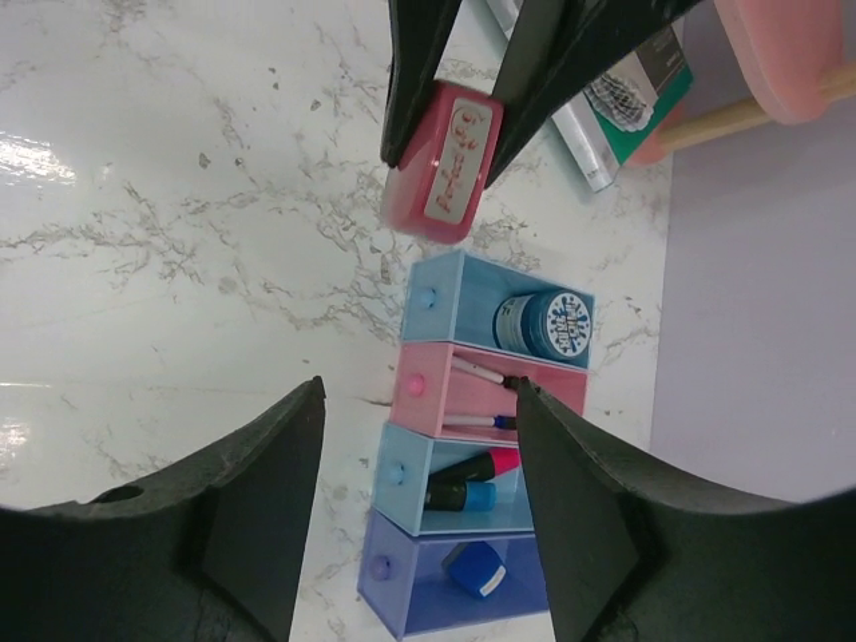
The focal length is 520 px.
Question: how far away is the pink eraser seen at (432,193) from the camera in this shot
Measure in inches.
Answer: about 5.1 in

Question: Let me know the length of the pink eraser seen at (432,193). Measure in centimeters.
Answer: about 3.7 cm

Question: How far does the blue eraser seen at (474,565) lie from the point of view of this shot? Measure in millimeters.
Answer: about 468 mm

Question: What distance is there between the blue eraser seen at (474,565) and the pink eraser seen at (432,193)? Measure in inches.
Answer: about 16.7 in

